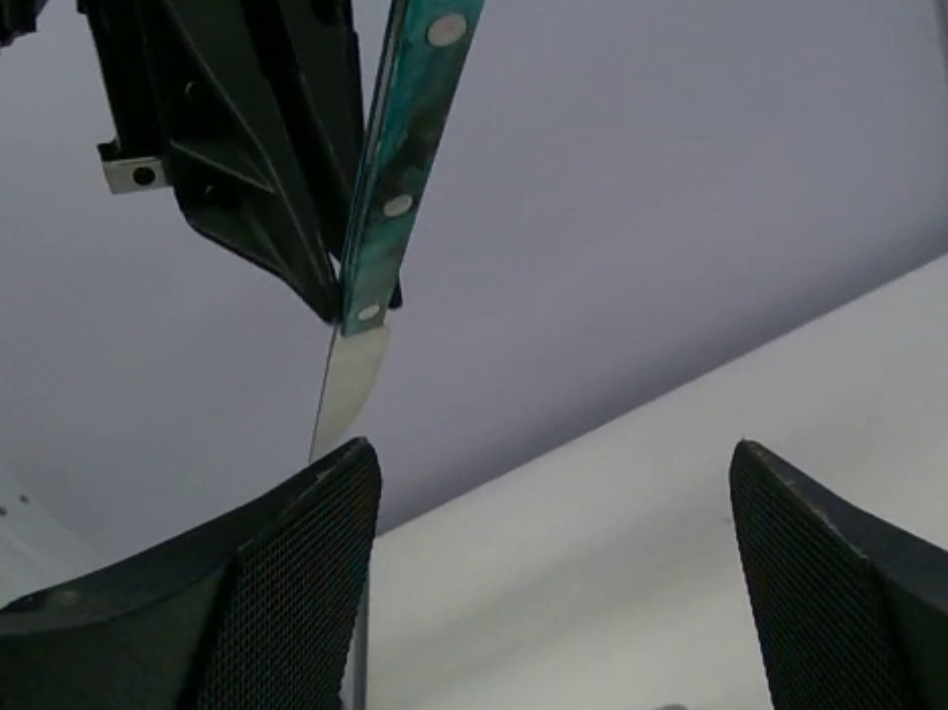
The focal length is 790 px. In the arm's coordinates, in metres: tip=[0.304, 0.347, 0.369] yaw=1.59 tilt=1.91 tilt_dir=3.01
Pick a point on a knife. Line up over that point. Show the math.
Knife: pixel (410, 109)
Going straight down, the gripper lands: below the image
Offset right in the image ≈ -0.001 m
Offset up in the image ≈ 0.027 m
Image right, in the arm's axes = (cos(yaw), sin(yaw)) = (cos(1.59), sin(1.59)) = (-0.019, 1.000)
Image up, in the arm's axes = (-sin(yaw), cos(yaw)) = (-1.000, -0.019)
Move = offset right × image right + offset up × image up = -0.001 × (-0.019, 1.000) + 0.027 × (-1.000, -0.019) = (-0.027, -0.002) m
Goal = tip + move = (0.304, 0.347) + (-0.027, -0.002) = (0.277, 0.345) m
Distance to move = √((-0.027)² + (-0.002)²) = 0.027 m
Lined up before the move (within 0.02 m)? 0.027 ≥ 0.02, so no
